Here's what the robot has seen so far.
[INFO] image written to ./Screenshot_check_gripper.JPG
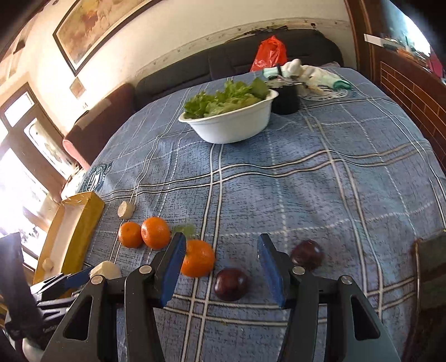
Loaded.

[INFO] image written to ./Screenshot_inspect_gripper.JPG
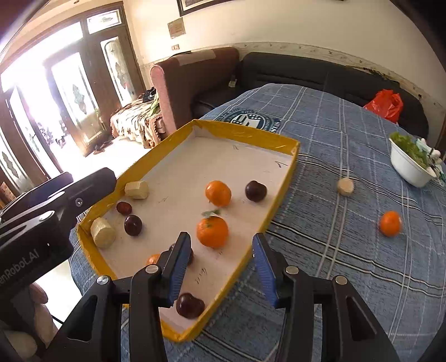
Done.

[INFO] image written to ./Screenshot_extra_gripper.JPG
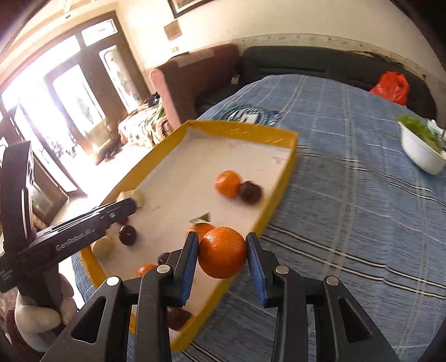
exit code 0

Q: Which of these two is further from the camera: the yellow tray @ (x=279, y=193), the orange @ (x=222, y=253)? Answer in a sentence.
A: Between the orange @ (x=222, y=253) and the yellow tray @ (x=279, y=193), the one that lies farther from the camera is the yellow tray.
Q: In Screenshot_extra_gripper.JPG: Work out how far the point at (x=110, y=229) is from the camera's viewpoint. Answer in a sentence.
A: The range from the camera to the point at (x=110, y=229) is 9.5 in.
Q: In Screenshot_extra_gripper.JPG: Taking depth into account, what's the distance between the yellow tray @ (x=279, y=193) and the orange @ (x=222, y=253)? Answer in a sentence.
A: Between the yellow tray @ (x=279, y=193) and the orange @ (x=222, y=253), the distance is 4.6 in.
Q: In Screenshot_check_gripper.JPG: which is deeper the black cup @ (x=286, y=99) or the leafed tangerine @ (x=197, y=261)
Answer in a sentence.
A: Between the black cup @ (x=286, y=99) and the leafed tangerine @ (x=197, y=261), the more distant from the lens is the black cup.
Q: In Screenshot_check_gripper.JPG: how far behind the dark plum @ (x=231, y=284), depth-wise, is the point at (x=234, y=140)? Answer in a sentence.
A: Depth-wise, the point at (x=234, y=140) exceeds the dark plum @ (x=231, y=284) by 4.1 in.
